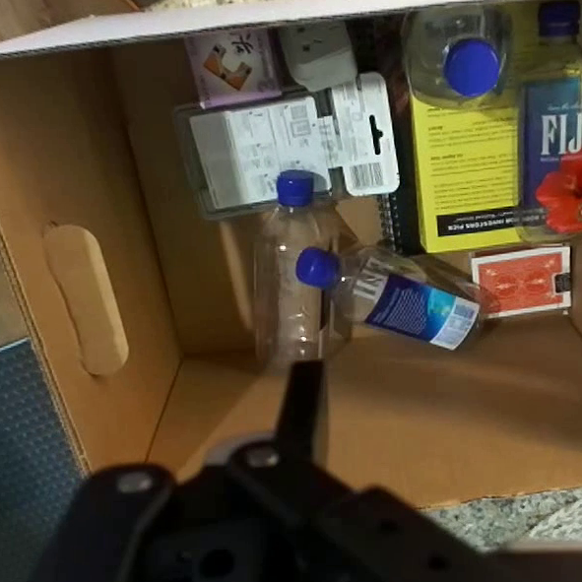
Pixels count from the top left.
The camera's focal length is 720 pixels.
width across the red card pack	0.087m
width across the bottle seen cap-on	0.031m
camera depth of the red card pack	0.678m
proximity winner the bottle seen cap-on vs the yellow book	the bottle seen cap-on
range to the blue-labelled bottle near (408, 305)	0.630m
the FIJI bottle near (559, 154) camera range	0.535m
